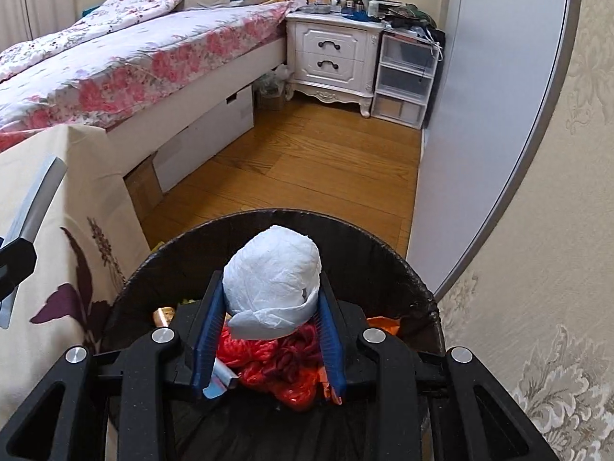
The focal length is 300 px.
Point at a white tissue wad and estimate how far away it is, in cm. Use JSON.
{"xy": [270, 282], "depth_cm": 9.7}
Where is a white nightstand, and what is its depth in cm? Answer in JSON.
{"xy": [331, 50], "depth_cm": 143.4}
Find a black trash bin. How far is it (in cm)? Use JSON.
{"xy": [251, 459], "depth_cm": 16.0}
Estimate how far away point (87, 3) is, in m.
2.141
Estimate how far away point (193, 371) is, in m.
0.066
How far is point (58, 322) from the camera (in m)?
0.131
